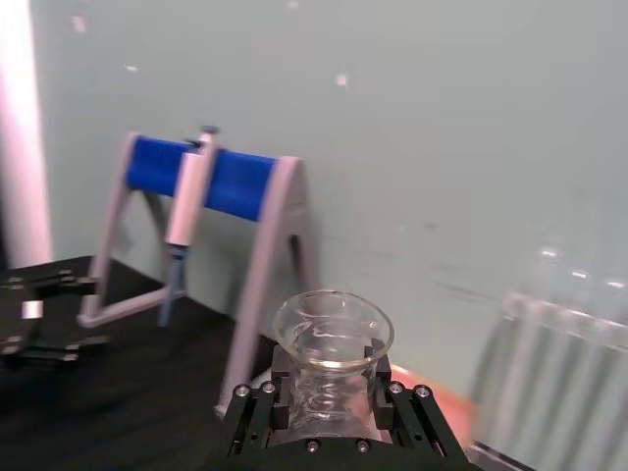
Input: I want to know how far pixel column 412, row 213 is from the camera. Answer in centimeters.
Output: I'd estimate 41.4 cm.
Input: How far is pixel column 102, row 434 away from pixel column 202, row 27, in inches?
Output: The distance is about 20.7 in.
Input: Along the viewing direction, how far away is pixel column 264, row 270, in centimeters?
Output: The camera is 38.5 cm from pixel column 264, row 270.
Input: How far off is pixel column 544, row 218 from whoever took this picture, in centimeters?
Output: It's about 34.1 cm away.
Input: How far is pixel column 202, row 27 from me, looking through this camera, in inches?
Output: Looks like 21.7 in.
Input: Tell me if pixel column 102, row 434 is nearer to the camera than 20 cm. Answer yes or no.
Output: no
